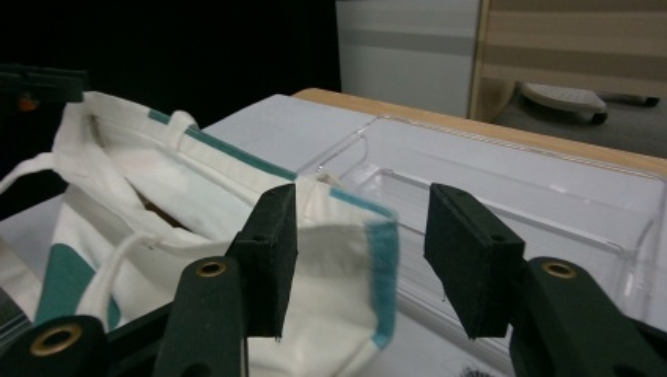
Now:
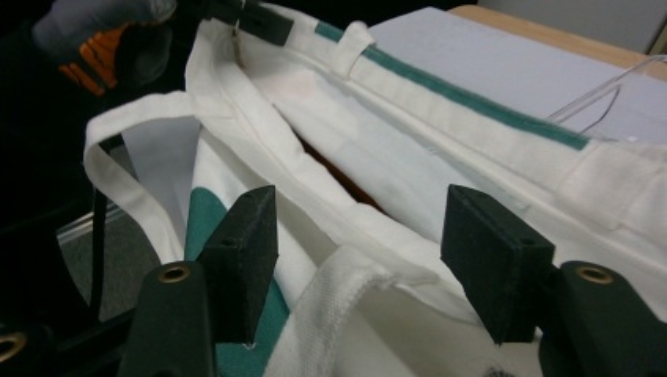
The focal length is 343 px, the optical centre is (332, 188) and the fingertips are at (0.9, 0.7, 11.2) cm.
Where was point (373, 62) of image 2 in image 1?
[193, 137]
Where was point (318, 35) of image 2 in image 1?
[152, 119]
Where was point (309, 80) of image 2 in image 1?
[151, 155]
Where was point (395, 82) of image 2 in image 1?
[209, 151]
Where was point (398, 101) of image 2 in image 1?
[211, 164]
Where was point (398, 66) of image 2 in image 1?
[210, 140]
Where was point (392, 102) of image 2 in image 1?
[208, 165]
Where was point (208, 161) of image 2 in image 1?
[65, 223]
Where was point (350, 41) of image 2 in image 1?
[176, 124]
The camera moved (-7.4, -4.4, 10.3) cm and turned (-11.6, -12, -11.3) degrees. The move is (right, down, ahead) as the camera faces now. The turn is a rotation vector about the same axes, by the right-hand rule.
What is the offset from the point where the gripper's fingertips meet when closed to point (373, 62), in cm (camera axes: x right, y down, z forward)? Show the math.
Match in image 1: (193, 137)
Lens distortion: small
With the camera's turn undone = (193, 137) rotated by (11.6, 12, 11.3) degrees = (285, 48)
Shift in x = 285 - 373 = -88 px
Pixels from centre = 285 - 332 = -47 px
Depth = (focal length * move right - pixels from centre * move ahead) / shift = (343 * (-7.4) - (-47) * 10.3) / (-88) = (-2538.2 - (-484.1)) / (-88) = -2054.1 / (-88) = 23.3 cm
Right of the camera = (x - centre x) * depth / focal length = (373 - 332) * 23.3 / 343 = 2.8 cm
Down from the camera = (y - centre y) * depth / focal length = (62 - 188) * 23.3 / 343 = -8.6 cm
From the fingertips = (right, down, depth) - fingertips = (2.8, -8.6, 23.3) - (0.9, 0.7, 11.2) = (1.9, -9.3, 12.1) cm
Between the fingers? no
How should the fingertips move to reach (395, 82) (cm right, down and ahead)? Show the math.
Match in image 1: (209, 151)
Lens distortion: small
With the camera's turn undone = (209, 151) rotated by (11.6, 12, 11.3) degrees = (298, 65)
Shift in x = 298 - 395 = -97 px
Pixels from centre = 298 - 332 = -34 px
Depth = (focal length * move right - pixels from centre * move ahead) / shift = (343 * (-7.4) - (-34) * 10.3) / (-97) = (-2538.2 - (-350.2)) / (-97) = -2188 / (-97) = 22.6 cm
Right of the camera = (x - centre x) * depth / focal length = (395 - 332) * 22.6 / 343 = 4.2 cm
Down from the camera = (y - centre y) * depth / focal length = (82 - 188) * 22.6 / 343 = -7.0 cm
From the fingertips = (right, down, depth) - fingertips = (4.2, -7.0, 22.6) - (0.9, 0.7, 11.2) = (3.3, -7.7, 11.4) cm
Between the fingers? no
